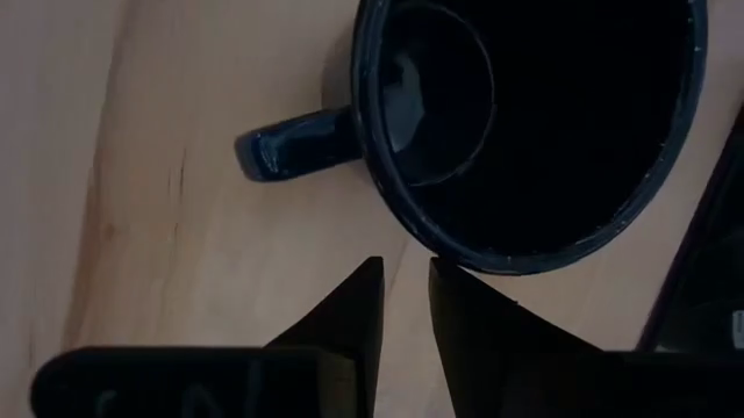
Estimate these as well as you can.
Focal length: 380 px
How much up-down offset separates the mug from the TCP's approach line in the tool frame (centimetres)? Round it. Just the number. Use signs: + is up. 4
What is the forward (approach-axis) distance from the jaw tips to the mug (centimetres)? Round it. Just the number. 6
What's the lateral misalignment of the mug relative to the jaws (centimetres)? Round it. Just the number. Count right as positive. 5
